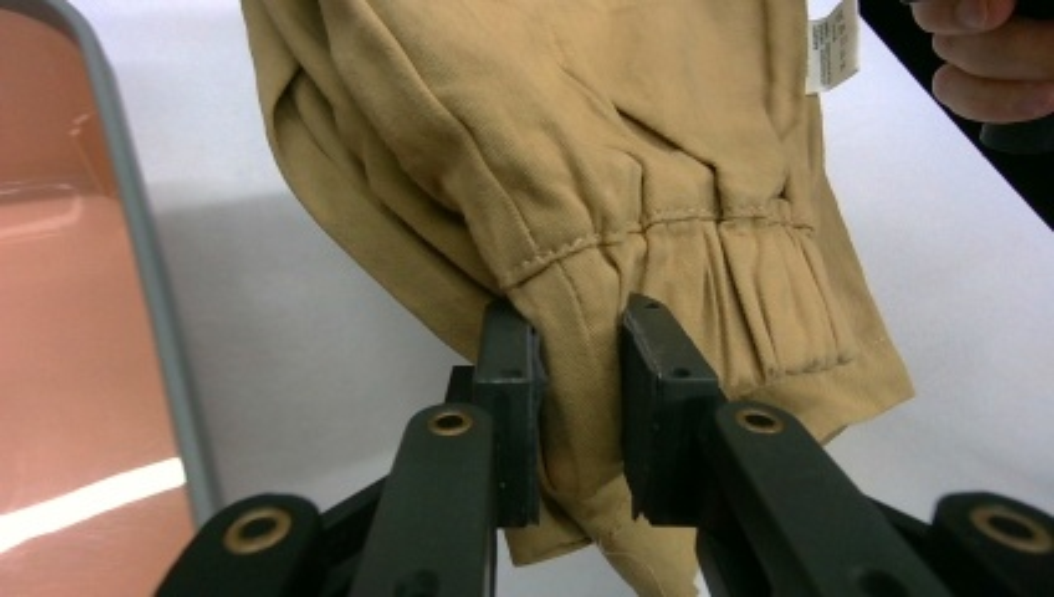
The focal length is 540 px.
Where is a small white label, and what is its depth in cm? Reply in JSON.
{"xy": [831, 43], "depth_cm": 17.3}
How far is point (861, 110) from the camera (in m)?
0.478
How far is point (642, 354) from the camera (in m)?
0.084
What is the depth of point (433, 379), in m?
0.241
